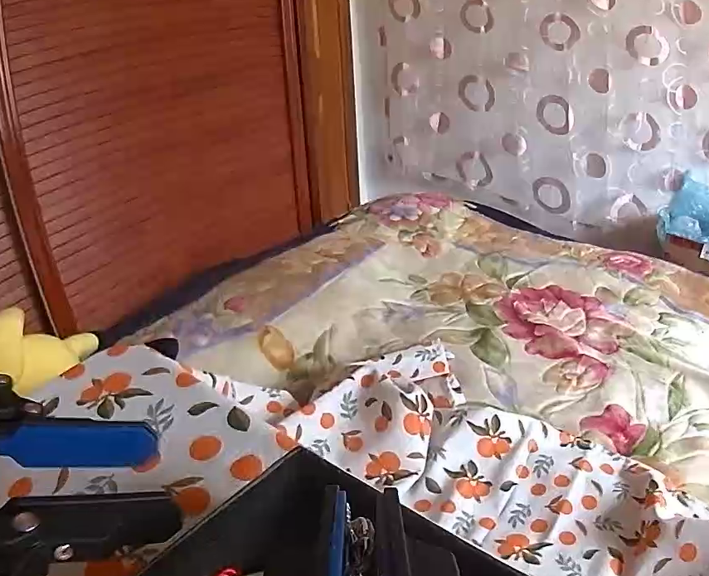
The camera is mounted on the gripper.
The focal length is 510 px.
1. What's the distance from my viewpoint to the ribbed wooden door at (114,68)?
81.8 cm
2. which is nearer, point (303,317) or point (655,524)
point (655,524)
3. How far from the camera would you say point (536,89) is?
174.2 cm
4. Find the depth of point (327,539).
9.1 cm
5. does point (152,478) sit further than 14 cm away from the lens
yep
